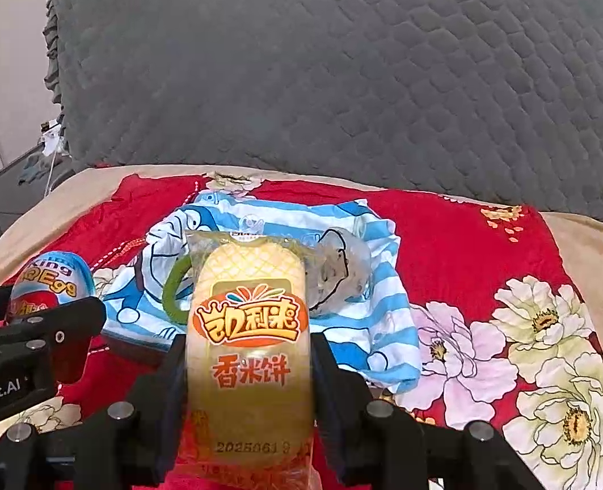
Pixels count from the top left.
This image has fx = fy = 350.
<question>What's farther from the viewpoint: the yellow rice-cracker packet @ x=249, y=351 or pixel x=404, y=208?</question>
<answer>Pixel x=404, y=208</answer>
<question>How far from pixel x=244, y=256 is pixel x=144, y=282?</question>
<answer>Around 322 millimeters</answer>
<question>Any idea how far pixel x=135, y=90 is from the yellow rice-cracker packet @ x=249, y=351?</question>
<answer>Around 759 millimeters</answer>
